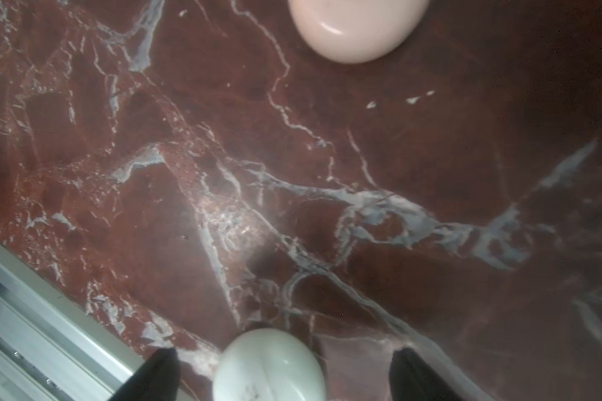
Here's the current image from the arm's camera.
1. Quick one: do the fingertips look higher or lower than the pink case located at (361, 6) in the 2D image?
Lower
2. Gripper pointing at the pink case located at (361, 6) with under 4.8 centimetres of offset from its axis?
No
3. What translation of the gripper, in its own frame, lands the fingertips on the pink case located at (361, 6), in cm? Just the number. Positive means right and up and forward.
2.5, 10.0, 4.6
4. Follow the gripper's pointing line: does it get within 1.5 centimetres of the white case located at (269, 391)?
No
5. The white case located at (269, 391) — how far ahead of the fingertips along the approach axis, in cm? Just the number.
0.7
